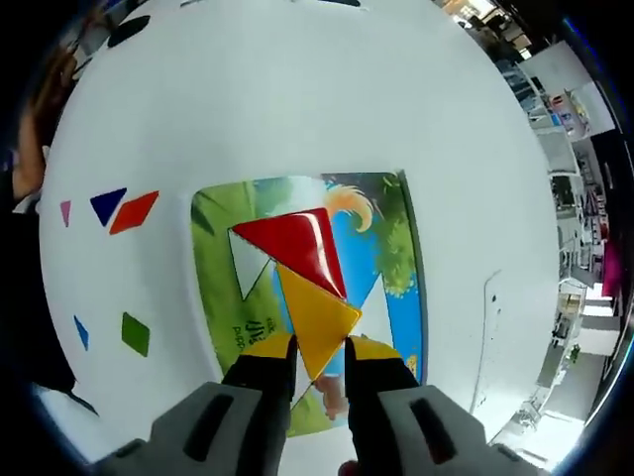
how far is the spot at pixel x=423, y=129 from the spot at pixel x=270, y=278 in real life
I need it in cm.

21 centimeters

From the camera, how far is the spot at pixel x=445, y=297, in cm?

18 centimeters

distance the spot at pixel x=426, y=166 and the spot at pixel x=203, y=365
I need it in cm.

27 centimeters

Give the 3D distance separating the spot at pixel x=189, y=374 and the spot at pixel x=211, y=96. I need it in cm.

24 centimeters

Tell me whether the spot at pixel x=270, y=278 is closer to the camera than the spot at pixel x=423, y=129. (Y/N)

Y

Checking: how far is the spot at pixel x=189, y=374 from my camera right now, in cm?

12 centimeters

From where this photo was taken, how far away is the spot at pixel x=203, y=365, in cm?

13 centimeters

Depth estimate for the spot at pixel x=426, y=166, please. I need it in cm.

18 centimeters

